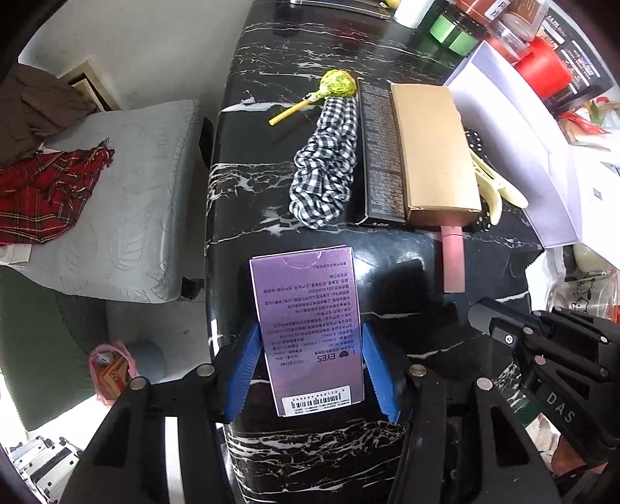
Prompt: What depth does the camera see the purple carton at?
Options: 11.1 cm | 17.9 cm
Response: 11.1 cm

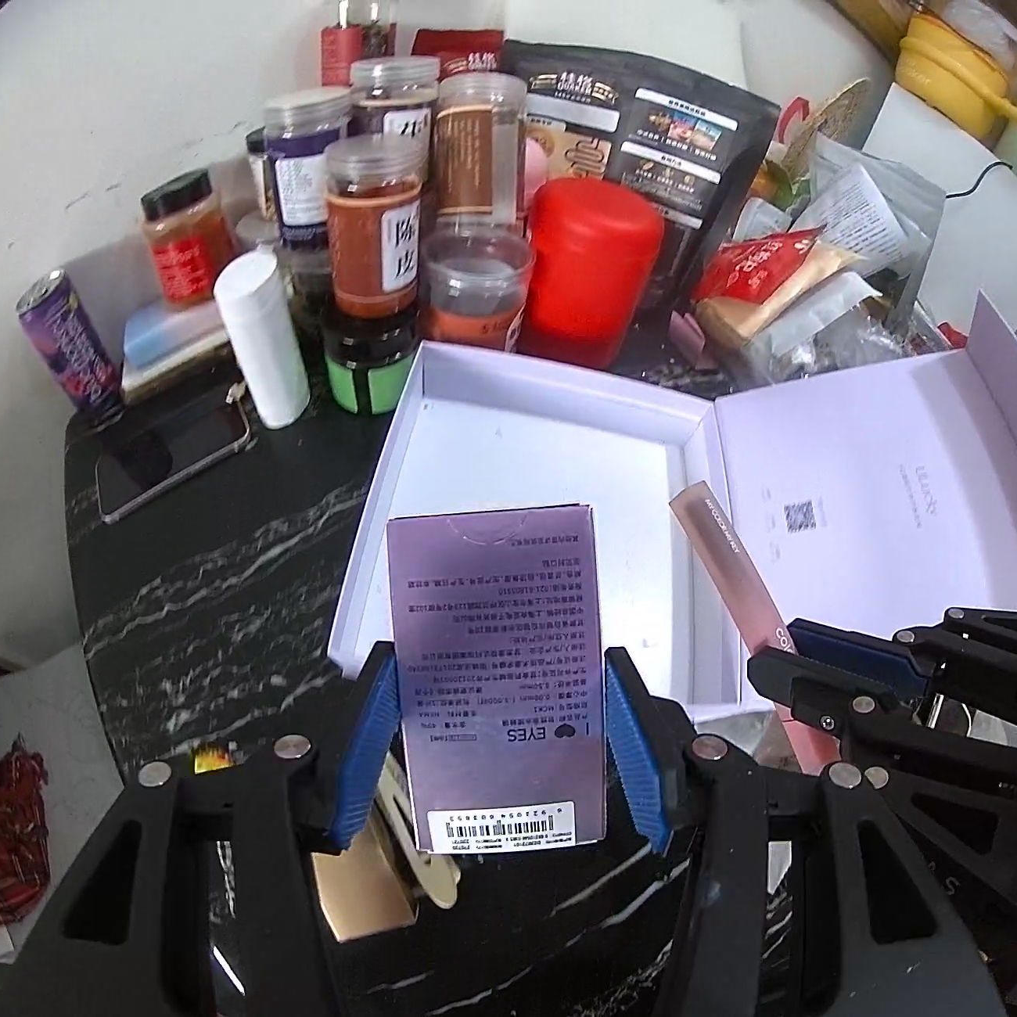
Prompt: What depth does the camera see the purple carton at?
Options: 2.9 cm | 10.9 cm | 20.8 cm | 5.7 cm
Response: 10.9 cm

